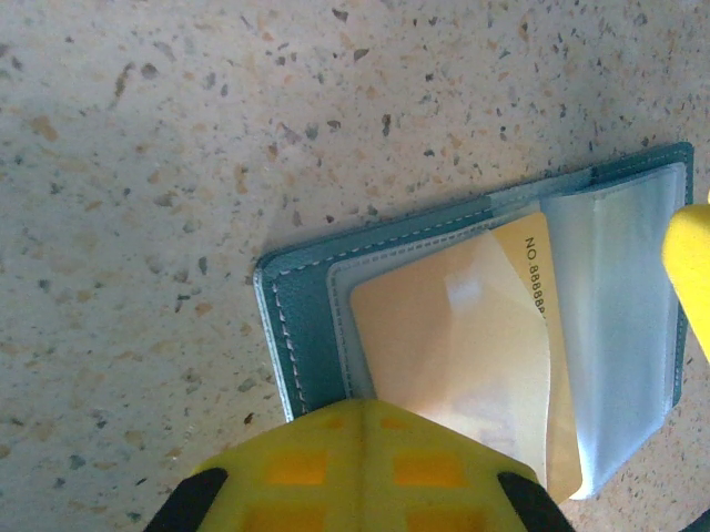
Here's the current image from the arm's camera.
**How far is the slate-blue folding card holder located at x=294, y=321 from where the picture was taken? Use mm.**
Approx. 82 mm

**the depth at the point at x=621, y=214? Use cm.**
Approx. 13 cm

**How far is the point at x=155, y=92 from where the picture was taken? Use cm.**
Approx. 7 cm

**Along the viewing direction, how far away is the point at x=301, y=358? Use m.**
Approx. 0.08 m

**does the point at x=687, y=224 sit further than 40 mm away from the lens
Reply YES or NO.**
YES

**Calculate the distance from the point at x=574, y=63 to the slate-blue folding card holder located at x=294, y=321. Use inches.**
Approx. 4 in

